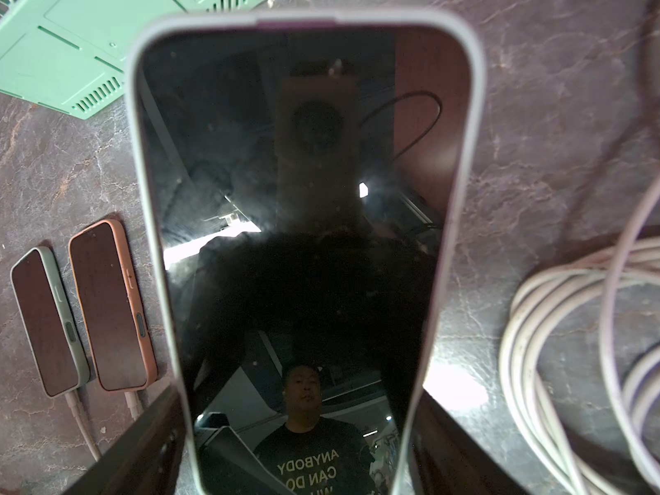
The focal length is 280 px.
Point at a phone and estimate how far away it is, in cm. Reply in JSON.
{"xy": [107, 287], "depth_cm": 26.2}
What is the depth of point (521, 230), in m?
0.149
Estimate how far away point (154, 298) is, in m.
0.254
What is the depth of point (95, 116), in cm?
27.4
